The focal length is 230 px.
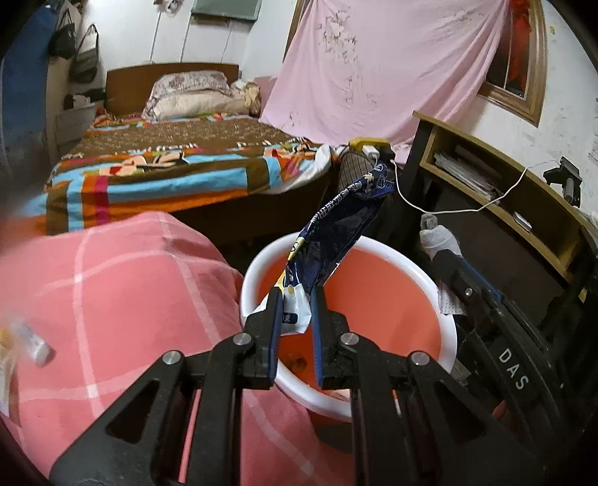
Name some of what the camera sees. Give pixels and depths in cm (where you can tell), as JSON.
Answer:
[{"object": "pink checked cloth", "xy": [123, 299], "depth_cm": 13.7}, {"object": "dark blue snack wrapper", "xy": [336, 231], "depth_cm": 14.8}, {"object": "bed", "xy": [169, 160]}]

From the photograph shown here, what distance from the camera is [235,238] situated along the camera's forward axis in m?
0.71

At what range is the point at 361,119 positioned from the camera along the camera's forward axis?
106.8 cm

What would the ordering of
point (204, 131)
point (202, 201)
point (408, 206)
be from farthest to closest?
point (204, 131) → point (408, 206) → point (202, 201)

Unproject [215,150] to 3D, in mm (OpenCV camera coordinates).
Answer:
(-326, -359, 857)

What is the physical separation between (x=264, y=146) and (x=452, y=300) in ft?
3.32

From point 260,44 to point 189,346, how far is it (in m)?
2.56

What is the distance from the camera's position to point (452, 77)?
0.60 metres

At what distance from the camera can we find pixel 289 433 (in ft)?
0.36

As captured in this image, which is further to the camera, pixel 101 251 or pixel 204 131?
pixel 204 131

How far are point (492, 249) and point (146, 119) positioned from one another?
239.7 cm

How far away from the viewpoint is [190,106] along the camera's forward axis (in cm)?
149.7

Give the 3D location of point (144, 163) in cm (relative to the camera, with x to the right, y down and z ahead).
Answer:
(-51.9, -25.8, 63.7)

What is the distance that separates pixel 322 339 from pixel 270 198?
0.66 meters

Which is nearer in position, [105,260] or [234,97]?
[105,260]

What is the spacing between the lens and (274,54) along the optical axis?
154.4 cm

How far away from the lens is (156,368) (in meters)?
0.05

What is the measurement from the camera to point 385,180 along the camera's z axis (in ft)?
0.54
